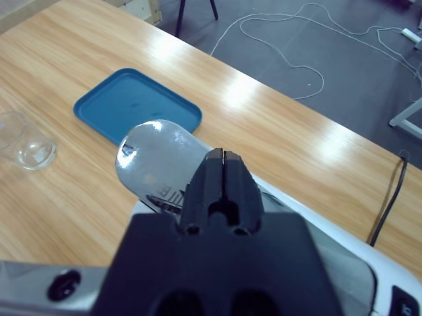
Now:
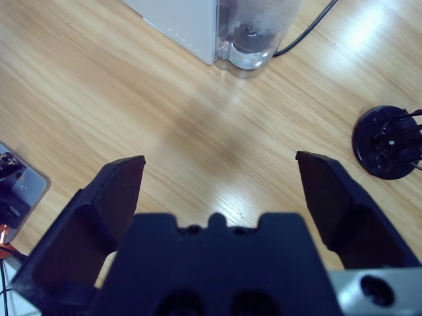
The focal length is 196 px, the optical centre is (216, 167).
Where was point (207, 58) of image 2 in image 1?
out of view
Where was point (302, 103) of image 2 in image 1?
out of view
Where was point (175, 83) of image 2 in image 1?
out of view
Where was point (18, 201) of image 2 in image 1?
out of view
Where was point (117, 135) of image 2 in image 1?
out of view
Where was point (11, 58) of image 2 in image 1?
out of view
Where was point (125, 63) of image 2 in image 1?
out of view
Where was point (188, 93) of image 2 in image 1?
out of view
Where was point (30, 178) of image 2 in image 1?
out of view
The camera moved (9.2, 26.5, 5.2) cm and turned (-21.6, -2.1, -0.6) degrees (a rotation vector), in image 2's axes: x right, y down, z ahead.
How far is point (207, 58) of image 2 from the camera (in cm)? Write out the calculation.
Same point in image 1: out of view, so can't triangulate
Estimated depth ≈ 27.5 cm
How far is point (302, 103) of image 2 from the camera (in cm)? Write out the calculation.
Same point in image 1: out of view, so can't triangulate
Estimated depth ≈ 29.2 cm
